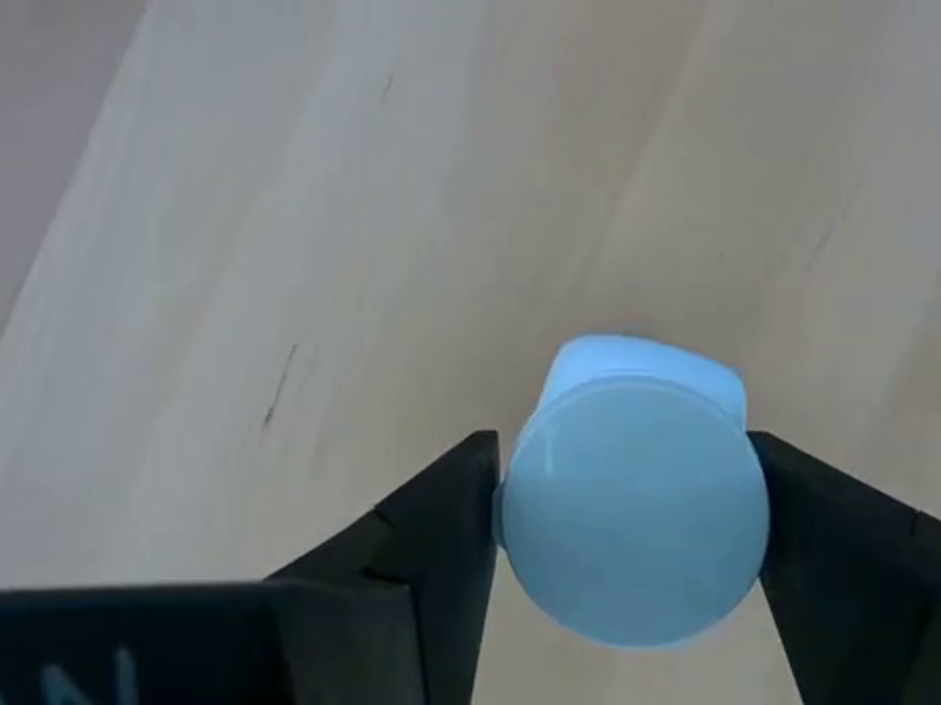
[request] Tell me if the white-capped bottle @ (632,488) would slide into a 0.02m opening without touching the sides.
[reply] No.
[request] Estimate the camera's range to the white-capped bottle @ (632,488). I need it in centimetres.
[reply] ~9.3cm.
